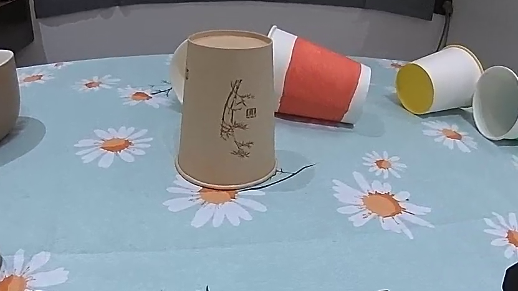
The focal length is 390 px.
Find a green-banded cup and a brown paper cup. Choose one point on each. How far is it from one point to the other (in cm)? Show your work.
Green-banded cup: at (514, 106), depth ~ 27.5 cm
Brown paper cup: at (227, 111), depth ~ 21.4 cm
Difference in the image plane ~ 28.5 cm
Depth difference = 27.5 - 21.4 = 6.1 cm
Total distance = sqrt(difference in the image plane**2 + depth difference**2) = sqrt(28.5**2 + 6.1**2) = 29.1 cm
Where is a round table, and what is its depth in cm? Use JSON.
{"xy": [333, 268], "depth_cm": 18.2}
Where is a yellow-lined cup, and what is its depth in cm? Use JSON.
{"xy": [439, 80], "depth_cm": 31.4}
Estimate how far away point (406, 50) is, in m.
1.009
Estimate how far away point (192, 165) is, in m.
0.240
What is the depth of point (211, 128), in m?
0.221
